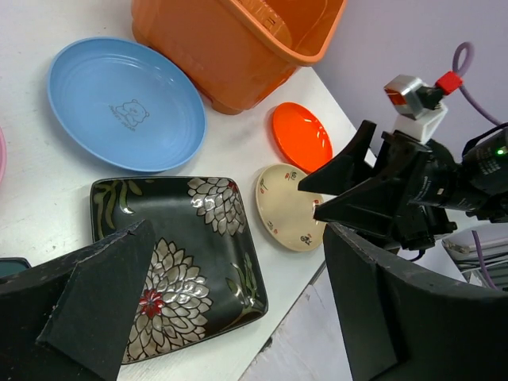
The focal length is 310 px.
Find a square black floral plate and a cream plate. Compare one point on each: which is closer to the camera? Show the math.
Square black floral plate: pixel (203, 291), depth ≈ 37.3 cm
Cream plate: pixel (286, 208), depth ≈ 51.5 cm
Depths: 37.3 < 51.5
Closer to the camera: square black floral plate
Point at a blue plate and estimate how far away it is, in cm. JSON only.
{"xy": [122, 99], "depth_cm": 41.4}
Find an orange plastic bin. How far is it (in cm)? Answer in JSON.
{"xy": [239, 48], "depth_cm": 39.8}
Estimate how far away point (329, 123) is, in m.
0.700
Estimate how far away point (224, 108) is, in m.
0.506
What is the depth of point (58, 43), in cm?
39.5
